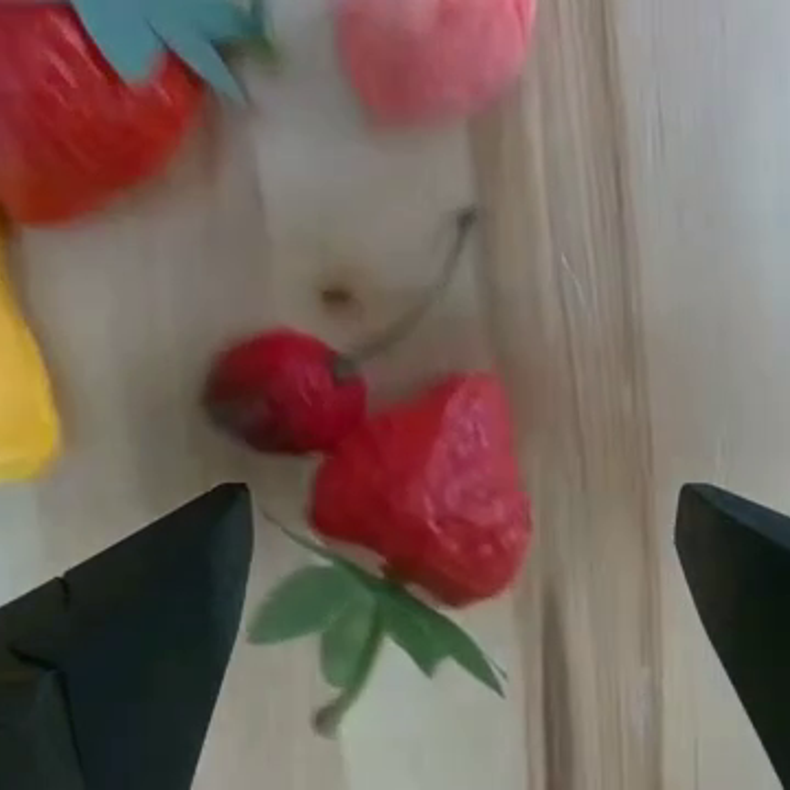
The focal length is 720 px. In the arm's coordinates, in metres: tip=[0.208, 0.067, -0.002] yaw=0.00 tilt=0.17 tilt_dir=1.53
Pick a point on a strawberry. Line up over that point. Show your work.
Strawberry: at (422, 488)
Going straight down, the gripper lands at: (487, 514)
Gap right in the image ≈ -0.010 m
Gap up in the image ≈ 0.008 m
Image right, in the arm's axes = (cos(yaw), sin(yaw)) = (cos(0.00), sin(0.00)) = (1.000, 0.000)
Image up, in the arm's axes = (-sin(yaw), cos(yaw)) = (0.000, 1.000)
Move = gap right × image right + gap up × image up = -0.010 × (1.000, 0.000) + 0.008 × (0.000, 1.000) = (-0.010, 0.008) m
Target = tip + move = (0.208, 0.067) + (-0.010, 0.008) = (0.198, 0.075) m
Length of the move = √((-0.010)² + 0.008²) = 0.013 m
Lined up before moving (within 0.02 m)? 0.013 < 0.02, so yes
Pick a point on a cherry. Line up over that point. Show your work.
Cherry: at (284, 389)
Going straight down, the gripper lands at: (487, 514)
Gap right in the image ≈ -0.029 m
Gap up in the image ≈ 0.020 m
Image right, in the arm's axes = (cos(yaw), sin(yaw)) = (cos(0.00), sin(0.00)) = (1.000, 0.000)
Image up, in the arm's axes = (-sin(yaw), cos(yaw)) = (0.000, 1.000)
Move = gap right × image right + gap up × image up = -0.029 × (1.000, 0.000) + 0.020 × (0.000, 1.000) = (-0.029, 0.020) m
Target = tip + move = (0.208, 0.067) + (-0.029, 0.020) = (0.179, 0.087) m
Length of the move = √((-0.029)² + 0.020²) = 0.035 m
Lined up before moving (within 0.02 m)? 0.035 ≥ 0.02, so no
